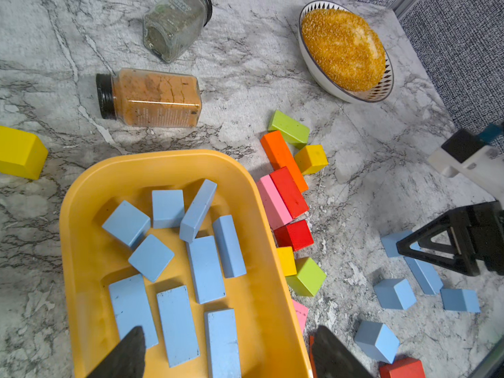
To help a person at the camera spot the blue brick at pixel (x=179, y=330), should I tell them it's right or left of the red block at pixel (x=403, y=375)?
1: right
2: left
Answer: 2
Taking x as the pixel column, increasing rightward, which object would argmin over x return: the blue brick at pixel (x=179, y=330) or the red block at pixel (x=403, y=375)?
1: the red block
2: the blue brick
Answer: 2
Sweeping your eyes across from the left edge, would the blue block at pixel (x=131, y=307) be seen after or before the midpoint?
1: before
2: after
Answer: 1
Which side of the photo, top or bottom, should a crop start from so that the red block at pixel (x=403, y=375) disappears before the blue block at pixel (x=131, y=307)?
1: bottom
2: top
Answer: 1
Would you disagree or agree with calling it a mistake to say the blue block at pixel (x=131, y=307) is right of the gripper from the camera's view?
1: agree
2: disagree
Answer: 1
